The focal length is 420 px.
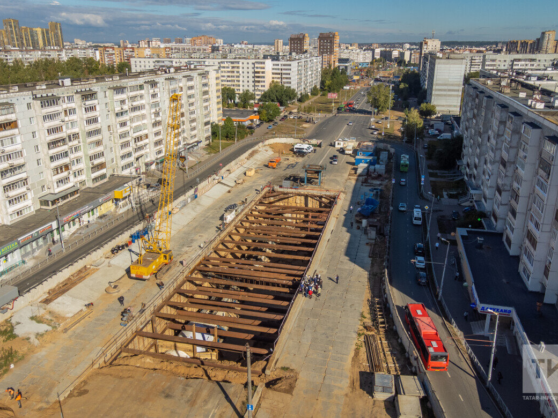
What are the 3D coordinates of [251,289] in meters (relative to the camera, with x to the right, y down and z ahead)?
(-3.64, 10.88, 57.05)

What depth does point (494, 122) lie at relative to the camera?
6308cm

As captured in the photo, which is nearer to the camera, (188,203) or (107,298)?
(107,298)

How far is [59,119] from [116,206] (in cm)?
1583

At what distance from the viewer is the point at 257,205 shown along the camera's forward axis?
75.5 meters

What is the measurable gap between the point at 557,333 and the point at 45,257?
5844 cm

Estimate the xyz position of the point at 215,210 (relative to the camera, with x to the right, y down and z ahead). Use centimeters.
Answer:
(-1055, 24, 7101)

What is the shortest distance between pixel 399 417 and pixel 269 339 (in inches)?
575

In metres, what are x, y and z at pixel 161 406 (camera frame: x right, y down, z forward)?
(-8.83, 14.83, 31.80)

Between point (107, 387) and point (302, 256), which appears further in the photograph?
point (302, 256)

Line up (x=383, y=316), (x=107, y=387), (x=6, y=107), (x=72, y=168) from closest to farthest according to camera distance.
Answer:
(x=107, y=387) → (x=383, y=316) → (x=6, y=107) → (x=72, y=168)

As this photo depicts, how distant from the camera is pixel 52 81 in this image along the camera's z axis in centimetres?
7376

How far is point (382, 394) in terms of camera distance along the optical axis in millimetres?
32416

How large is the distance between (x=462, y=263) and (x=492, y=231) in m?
7.60

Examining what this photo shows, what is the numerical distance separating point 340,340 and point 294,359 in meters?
5.18

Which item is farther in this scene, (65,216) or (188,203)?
(188,203)

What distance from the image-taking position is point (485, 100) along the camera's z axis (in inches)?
2669

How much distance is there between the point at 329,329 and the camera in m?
40.8

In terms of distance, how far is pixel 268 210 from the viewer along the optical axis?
73.1 meters

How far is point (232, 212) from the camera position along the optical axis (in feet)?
220

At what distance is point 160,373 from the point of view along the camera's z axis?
35.8 metres

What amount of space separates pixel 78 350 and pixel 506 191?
176 feet

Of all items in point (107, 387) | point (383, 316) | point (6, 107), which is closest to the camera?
point (107, 387)
